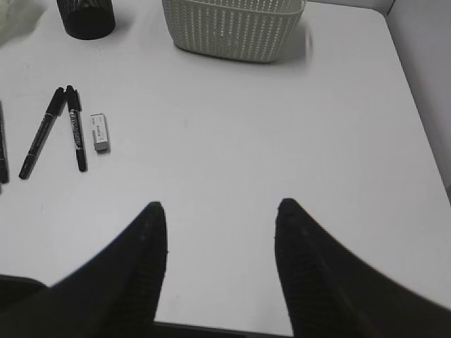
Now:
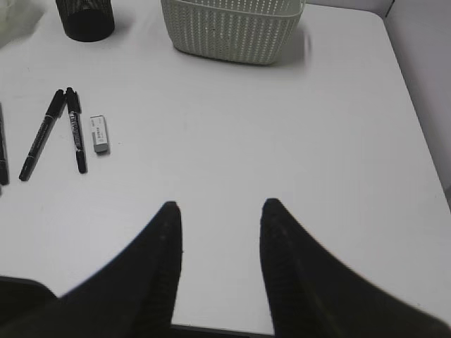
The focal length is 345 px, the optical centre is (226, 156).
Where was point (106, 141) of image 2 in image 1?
[106, 140]
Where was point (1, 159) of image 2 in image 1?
[1, 158]
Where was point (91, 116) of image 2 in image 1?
[91, 114]
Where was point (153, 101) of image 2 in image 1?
[153, 99]
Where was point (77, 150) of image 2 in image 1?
[78, 148]
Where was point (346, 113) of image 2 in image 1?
[347, 112]
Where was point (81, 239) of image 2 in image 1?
[81, 237]
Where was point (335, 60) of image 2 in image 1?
[336, 58]
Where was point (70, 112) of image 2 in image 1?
[70, 110]
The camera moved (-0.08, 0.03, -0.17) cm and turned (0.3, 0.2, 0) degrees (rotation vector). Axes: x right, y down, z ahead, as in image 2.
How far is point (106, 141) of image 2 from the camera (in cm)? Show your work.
Same point in image 1: (106, 140)
Lens distortion: small
Without the rotation = (106, 140) rotated by (-0.3, -0.2, 0) degrees = (105, 142)
Shift in x = 105 − 106 = -1 px, too small to triangulate
Depth by eye ≈ 39.2 cm
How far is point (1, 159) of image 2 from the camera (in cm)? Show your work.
Same point in image 1: (1, 158)
Lens distortion: small
Without the rotation = (1, 158) rotated by (-0.3, -0.2, 0) degrees = (-1, 160)
Shift in x = -1 − 1 = -2 px, too small to triangulate
Depth by eye ≈ 37.5 cm
